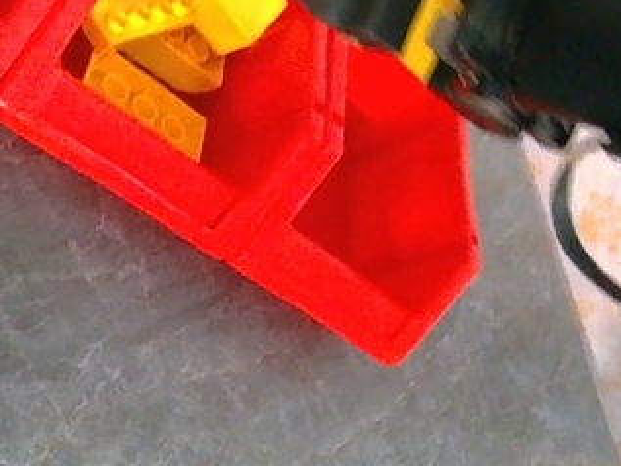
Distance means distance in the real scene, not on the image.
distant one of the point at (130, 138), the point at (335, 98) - The point at (335, 98).
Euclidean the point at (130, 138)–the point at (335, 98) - 99mm.
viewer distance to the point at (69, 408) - 276mm.
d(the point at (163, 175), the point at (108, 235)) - 42mm.
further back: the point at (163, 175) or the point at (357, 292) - The point at (357, 292).
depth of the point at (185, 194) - 308mm.
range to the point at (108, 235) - 319mm.
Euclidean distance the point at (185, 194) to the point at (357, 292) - 104mm.
